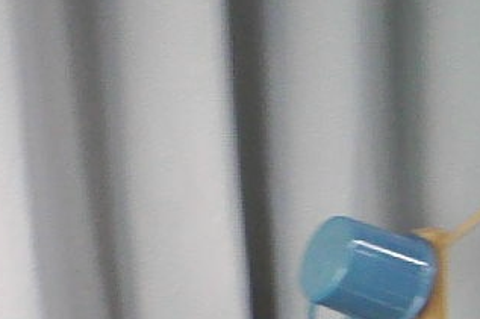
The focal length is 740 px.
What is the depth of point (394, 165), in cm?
70.6
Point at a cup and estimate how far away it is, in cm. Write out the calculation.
Pixel: (367, 272)
Endpoints: (302, 266), (426, 300)
Size in the image = sqrt((426 - 302)**2 + (300 - 266)**2) = 129 px
True size ~ 9.6 cm
Depth = focal length * true size / size in the image = 740 * 9.6 / 129 = 55.1 cm
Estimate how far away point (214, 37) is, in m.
0.614
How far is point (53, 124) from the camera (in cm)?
59.4
